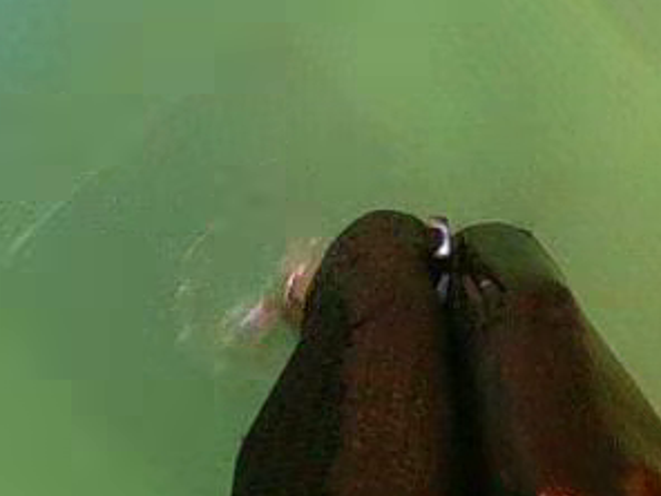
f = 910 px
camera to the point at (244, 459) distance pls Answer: About 7.1 centimeters.
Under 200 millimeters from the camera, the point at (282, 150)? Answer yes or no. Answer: Yes.
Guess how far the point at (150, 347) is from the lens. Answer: About 13.7 centimeters.
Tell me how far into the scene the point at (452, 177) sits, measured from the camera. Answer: About 15.4 centimeters.
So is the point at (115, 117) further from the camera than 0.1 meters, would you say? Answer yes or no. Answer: Yes.
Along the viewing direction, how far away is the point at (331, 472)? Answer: About 6.3 centimeters.
